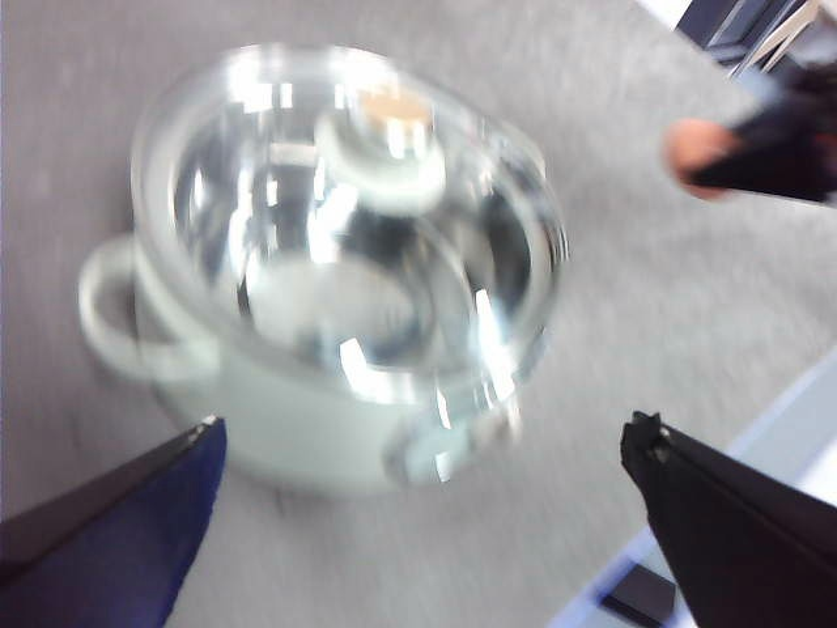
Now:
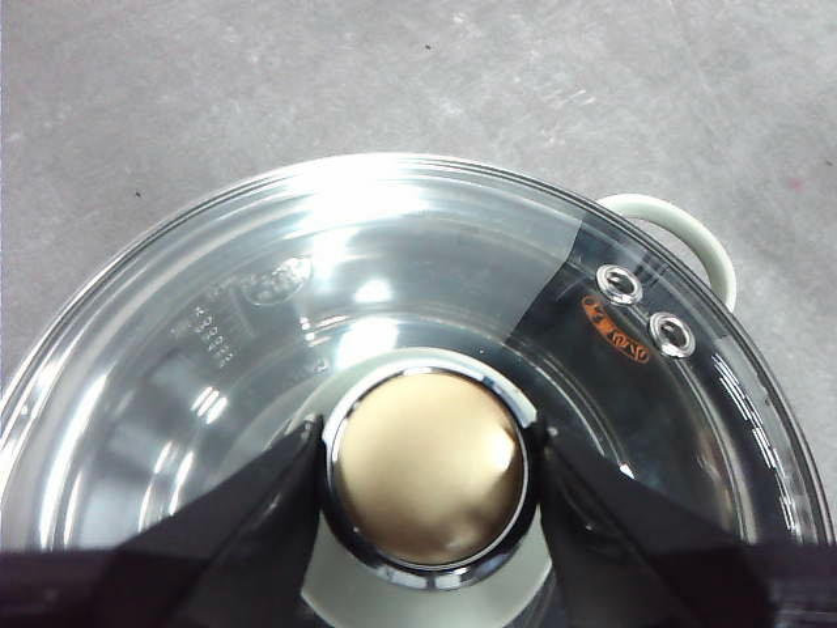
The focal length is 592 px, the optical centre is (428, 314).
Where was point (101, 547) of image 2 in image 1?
on the gripper
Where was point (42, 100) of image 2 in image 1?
[101, 50]
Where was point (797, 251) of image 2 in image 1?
[607, 242]
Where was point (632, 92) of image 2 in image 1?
[513, 136]
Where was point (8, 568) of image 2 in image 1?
on the gripper
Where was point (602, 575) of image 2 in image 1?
on the gripper
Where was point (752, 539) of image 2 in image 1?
on the gripper
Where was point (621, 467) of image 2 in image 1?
on the gripper
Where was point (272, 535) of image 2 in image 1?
on the gripper
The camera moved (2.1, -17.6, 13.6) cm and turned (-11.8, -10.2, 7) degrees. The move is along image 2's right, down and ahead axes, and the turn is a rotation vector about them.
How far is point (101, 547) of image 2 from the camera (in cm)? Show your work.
In image 1: it moves with the camera, so can't triangulate
Depth ≈ 8.0 cm
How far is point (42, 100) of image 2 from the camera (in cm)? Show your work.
In image 1: (101, 50)
Lens distortion: small
With the camera's turn undone = (101, 50) rotated by (11.8, 10.2, -7) degrees = (163, -42)
Parallax in y = -42 - 100 = -142 px
Pixels from centre = -42 - 314 = -356 px
Depth = (focal length * move down - pixels from centre * move ahead) / parallax = (592 * (-17.6) - (-356) * 13.6) / (-142) = (-10419.2 - (-4841.6)) / (-142) = -5577.6 / (-142) = 39.3 cm
